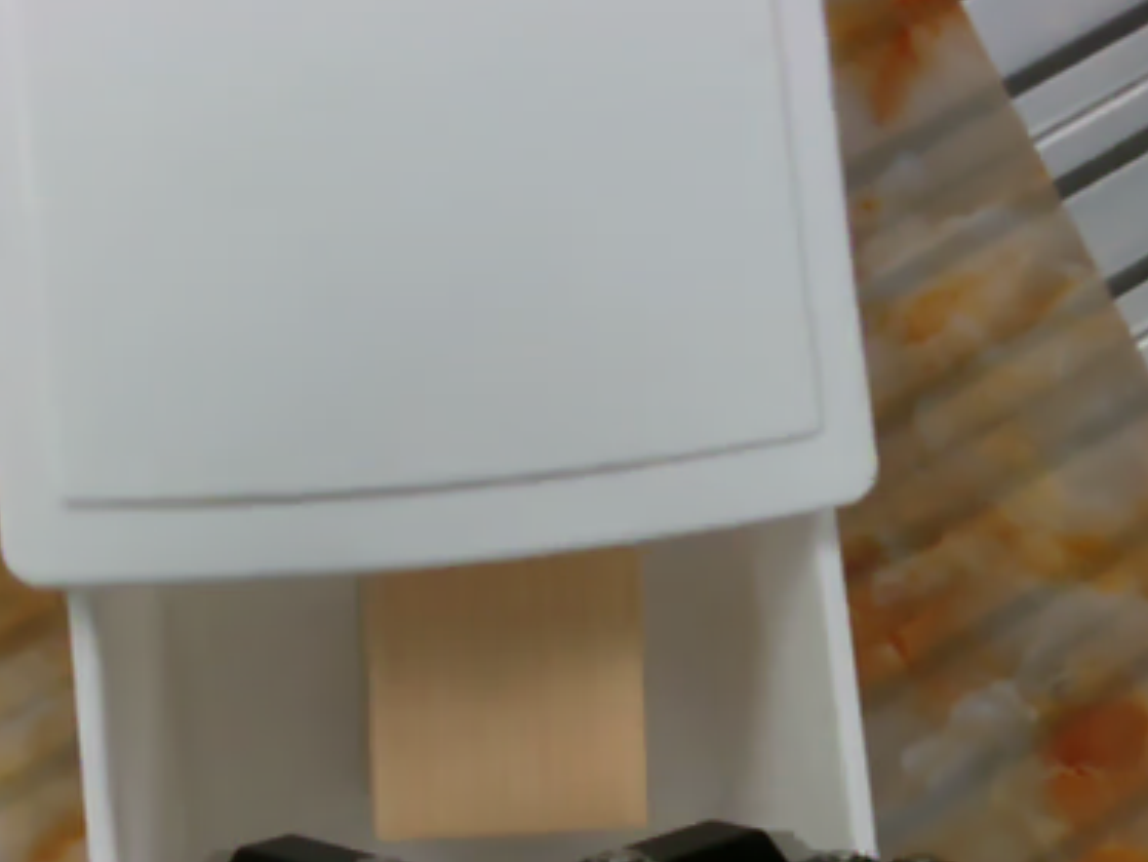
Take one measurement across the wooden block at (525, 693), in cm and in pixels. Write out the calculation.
Real span ~ 5.9 cm
Edges: (371, 703), (641, 687)
Span in the image = sqrt((641 - 371)**2 + (703 - 687)**2) = 270 px
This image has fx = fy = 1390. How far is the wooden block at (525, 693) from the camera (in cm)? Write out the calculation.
Distance from the camera = focal length * real span / span in the image = 1390 * 5.9 / 270 = 30.4 cm
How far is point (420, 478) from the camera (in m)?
0.264
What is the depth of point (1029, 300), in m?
0.494
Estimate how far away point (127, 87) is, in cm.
26.1
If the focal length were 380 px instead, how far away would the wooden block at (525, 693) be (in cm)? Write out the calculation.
Distance from the camera = focal length * real span / span in the image = 380 * 5.9 / 270 = 8.3 cm
